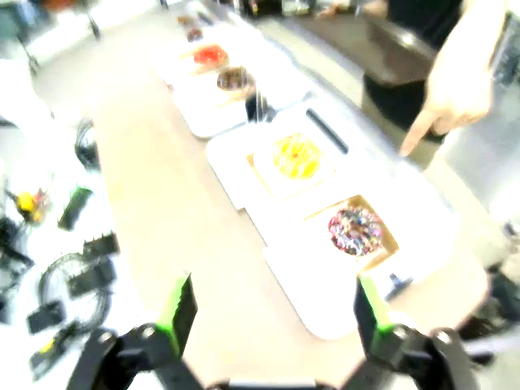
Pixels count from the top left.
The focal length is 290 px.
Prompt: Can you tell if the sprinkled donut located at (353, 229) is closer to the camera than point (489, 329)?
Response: yes

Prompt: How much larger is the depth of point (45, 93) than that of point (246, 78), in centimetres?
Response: 156.5

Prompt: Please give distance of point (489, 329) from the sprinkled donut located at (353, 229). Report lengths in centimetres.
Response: 122.6

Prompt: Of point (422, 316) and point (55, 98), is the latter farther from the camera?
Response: yes

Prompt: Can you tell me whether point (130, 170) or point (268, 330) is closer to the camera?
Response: point (268, 330)

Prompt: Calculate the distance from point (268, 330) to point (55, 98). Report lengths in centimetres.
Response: 289.8

